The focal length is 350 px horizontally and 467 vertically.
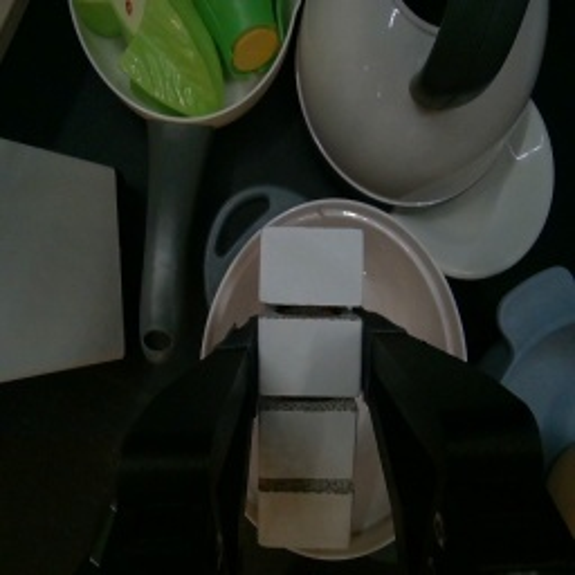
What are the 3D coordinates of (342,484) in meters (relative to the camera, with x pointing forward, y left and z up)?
(0.117, -0.018, -0.049)

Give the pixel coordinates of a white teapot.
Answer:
(427, 102)

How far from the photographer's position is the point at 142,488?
0.231 ft

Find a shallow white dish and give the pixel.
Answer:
[414,281]

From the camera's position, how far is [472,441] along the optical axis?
2.79 inches

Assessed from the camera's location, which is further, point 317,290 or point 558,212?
point 558,212

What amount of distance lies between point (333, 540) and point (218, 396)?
6.2 cm

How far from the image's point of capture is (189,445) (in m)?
0.07

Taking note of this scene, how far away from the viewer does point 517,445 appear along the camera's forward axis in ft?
0.23

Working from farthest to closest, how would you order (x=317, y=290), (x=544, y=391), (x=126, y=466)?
(x=544, y=391)
(x=317, y=290)
(x=126, y=466)

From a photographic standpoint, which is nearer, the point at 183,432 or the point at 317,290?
the point at 183,432

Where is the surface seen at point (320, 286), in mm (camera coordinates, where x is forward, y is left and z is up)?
(116, -11, 1)

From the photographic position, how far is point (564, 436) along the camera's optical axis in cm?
20.1

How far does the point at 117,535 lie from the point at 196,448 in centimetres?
1.9

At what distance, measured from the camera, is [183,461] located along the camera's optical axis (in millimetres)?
71

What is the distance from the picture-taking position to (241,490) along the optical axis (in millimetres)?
106

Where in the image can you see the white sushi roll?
[311,362]

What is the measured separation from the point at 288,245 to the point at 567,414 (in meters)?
0.19

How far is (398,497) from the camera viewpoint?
102 mm

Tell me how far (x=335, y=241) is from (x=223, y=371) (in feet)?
0.16
